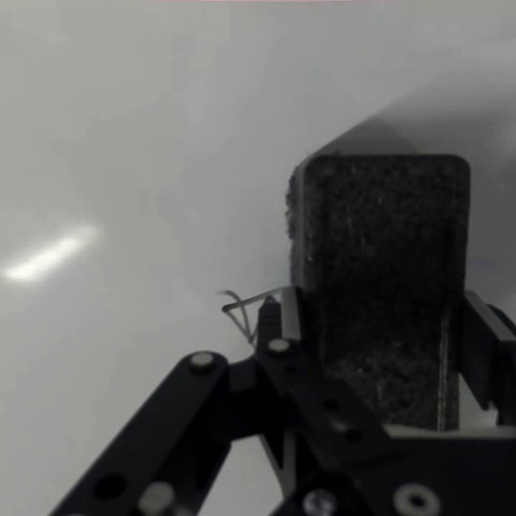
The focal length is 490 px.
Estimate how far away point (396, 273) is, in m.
0.150
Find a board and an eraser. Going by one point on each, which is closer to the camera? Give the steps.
Board: at (115, 144), depth ≈ 18.6 cm
Eraser: at (387, 222), depth ≈ 14.8 cm
Comparison: 14.8 < 18.6
Closer to the camera: eraser
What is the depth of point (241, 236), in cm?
19.5
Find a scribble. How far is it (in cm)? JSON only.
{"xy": [241, 305], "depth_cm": 20.2}
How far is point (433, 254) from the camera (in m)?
0.149
